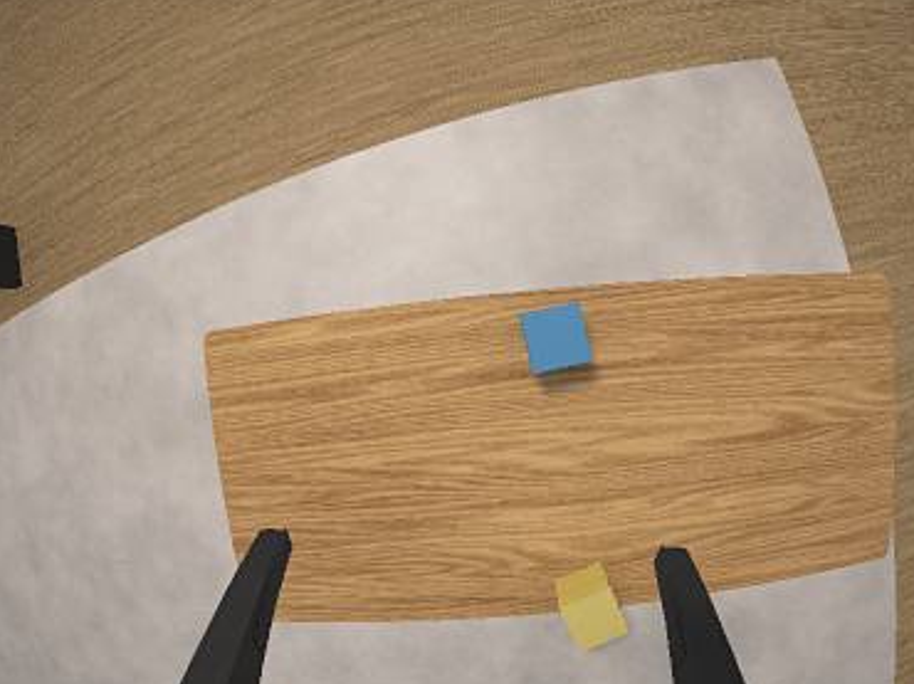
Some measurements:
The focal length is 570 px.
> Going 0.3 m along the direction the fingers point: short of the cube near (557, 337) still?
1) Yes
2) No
2)
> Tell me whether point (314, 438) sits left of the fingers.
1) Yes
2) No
1)
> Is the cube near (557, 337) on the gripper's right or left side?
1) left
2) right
2)
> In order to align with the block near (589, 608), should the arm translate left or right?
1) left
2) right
2)
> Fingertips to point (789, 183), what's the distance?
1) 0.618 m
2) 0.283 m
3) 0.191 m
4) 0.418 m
4)
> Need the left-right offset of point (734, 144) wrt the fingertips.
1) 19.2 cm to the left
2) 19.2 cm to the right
2)
